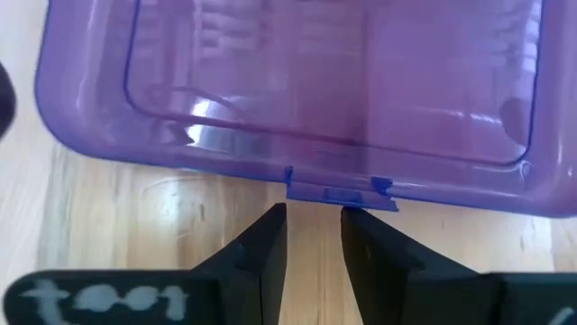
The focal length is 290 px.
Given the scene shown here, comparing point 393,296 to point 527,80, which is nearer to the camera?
point 393,296

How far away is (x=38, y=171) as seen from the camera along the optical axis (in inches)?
4.56

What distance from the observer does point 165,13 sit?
0.423 ft

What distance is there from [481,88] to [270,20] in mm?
104

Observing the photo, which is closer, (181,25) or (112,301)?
(112,301)

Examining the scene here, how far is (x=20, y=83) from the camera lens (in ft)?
0.390

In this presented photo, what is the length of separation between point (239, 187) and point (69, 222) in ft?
0.223

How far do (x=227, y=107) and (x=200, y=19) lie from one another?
0.042 m

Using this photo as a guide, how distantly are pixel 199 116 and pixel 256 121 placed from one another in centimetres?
2.5

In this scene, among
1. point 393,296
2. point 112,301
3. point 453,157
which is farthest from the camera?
point 453,157

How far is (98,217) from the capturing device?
0.116 meters

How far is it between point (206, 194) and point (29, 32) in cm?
10.2

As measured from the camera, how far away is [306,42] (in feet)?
0.435

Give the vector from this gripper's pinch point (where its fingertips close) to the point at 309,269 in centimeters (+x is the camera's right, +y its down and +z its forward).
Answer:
(-0.2, 2.4, 1.1)

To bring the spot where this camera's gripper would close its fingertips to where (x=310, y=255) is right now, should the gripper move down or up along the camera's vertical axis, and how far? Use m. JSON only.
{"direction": "down", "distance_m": 0.018}

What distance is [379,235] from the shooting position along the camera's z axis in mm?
77

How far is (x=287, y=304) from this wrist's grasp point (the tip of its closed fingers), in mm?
40

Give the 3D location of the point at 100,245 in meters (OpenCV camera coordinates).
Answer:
(-0.075, 0.032, 0.114)

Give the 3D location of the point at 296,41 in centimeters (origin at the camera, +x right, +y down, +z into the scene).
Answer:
(0.3, -5.6, 13.2)

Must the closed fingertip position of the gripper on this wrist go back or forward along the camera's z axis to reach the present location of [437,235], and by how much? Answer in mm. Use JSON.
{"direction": "forward", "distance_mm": 18}

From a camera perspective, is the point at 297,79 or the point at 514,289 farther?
the point at 297,79

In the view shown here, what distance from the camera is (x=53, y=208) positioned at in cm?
11.5

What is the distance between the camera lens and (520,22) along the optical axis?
0.454ft

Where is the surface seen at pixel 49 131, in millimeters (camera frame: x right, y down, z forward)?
(-98, -14, 118)

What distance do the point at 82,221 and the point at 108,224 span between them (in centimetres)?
1.0

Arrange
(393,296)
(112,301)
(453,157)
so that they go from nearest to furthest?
(112,301) < (393,296) < (453,157)

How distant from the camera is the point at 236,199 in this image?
0.400ft
